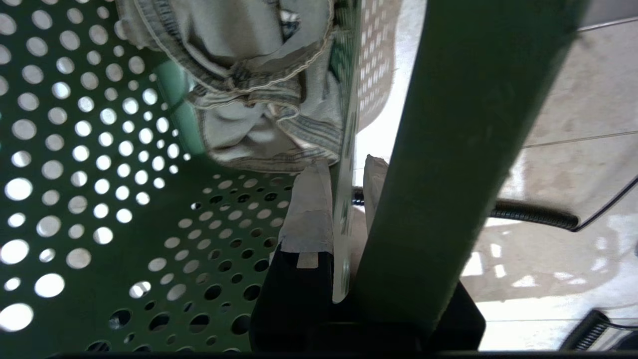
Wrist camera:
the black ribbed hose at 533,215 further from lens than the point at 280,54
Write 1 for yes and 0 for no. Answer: 1
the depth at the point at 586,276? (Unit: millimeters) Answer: Approx. 491 millimeters
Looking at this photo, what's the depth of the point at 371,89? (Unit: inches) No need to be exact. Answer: Approx. 15 inches
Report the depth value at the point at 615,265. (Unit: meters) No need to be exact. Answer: Approx. 0.47 meters
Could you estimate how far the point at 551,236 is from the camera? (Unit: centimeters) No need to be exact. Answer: Approx. 47 centimeters
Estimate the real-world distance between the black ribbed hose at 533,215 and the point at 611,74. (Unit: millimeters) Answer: Approx. 189 millimeters
